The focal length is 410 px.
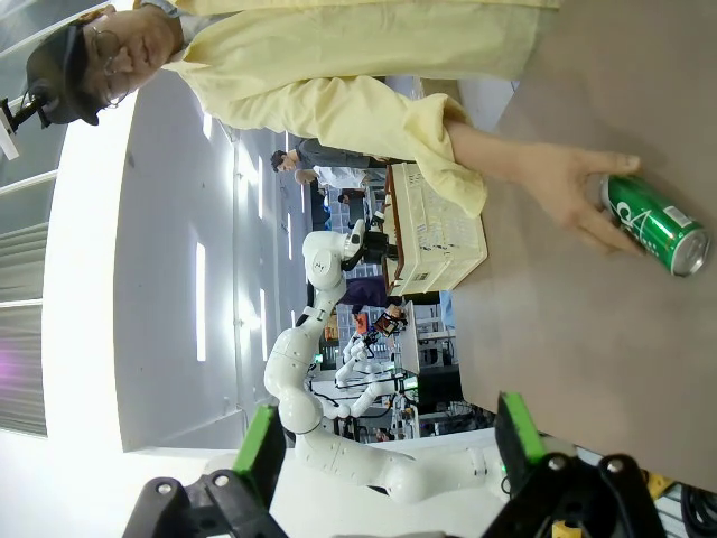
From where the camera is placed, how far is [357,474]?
94.0 cm

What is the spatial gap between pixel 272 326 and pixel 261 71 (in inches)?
208.96

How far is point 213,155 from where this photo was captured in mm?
3829

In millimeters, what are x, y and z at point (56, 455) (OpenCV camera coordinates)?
(-1906, 1111, 1872)

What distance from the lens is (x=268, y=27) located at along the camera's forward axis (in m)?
0.54

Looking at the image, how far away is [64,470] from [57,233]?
1.52 meters

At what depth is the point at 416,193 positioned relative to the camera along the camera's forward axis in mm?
914

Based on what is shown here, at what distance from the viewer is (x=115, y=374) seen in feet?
6.67

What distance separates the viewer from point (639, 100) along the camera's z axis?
325 millimetres

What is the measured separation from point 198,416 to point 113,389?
1.19 m

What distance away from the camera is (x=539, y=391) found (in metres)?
0.66

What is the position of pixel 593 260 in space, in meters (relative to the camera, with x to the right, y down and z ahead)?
(0.310, -0.025, 0.473)

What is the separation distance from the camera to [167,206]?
284.2 cm

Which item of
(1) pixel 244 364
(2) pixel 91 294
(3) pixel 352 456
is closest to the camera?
(3) pixel 352 456

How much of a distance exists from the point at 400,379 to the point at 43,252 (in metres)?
3.01

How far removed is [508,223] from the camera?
0.76m

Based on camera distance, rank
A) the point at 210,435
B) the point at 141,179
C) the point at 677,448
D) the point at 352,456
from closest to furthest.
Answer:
1. the point at 677,448
2. the point at 352,456
3. the point at 141,179
4. the point at 210,435

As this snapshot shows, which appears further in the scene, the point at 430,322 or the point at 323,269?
the point at 430,322

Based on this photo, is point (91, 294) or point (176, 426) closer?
point (91, 294)

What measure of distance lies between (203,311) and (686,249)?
3582 mm

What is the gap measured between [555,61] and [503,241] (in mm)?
393

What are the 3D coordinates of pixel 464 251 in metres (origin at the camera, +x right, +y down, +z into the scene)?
(0.241, -0.064, 0.899)
